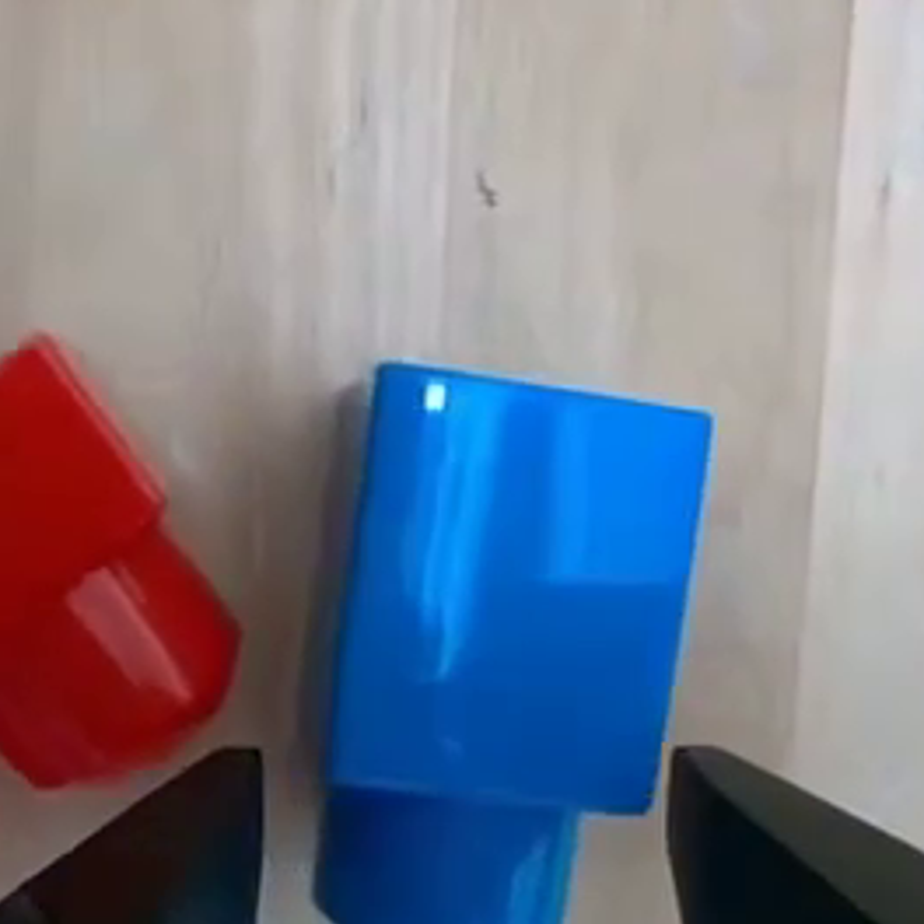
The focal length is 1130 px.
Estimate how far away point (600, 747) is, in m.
0.10
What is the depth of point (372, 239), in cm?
12.7
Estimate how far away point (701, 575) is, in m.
0.14
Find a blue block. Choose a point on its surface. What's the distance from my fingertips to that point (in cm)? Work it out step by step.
Where the fingertips would meet: at (471, 786), depth ~ 10.9 cm
Blue block: at (530, 516), depth ~ 9.9 cm
Forward = object depth - fingertip depth = 9.9 - 10.9 = -1.0 cm
Right of the fingertips ~ 0.4 cm
Down from the fingertips ~ -2.5 cm
Straight-line distance = sqrt(forward**2 + right**2 + down**2) = sqrt((-1.0)**2 + 0.4**2 + (-2.5)**2) = 2.7 cm
